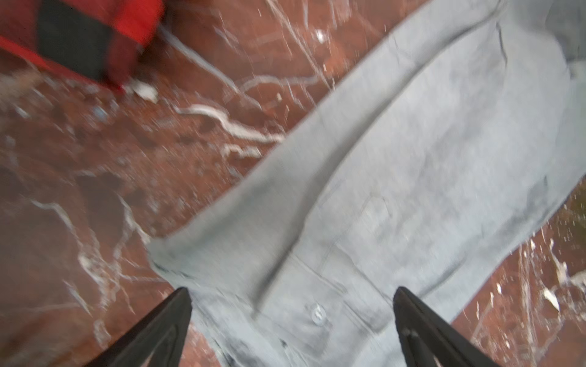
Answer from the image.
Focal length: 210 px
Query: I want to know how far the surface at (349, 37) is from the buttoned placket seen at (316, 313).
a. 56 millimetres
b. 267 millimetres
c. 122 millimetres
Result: b
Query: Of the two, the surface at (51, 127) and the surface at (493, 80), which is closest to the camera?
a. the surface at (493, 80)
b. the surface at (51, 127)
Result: b
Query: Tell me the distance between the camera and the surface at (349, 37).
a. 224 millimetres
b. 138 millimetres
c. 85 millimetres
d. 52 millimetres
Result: a
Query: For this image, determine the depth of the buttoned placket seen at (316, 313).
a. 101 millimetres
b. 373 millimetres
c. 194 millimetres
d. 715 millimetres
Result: c
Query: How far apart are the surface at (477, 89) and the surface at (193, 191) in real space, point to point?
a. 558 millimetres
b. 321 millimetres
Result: b
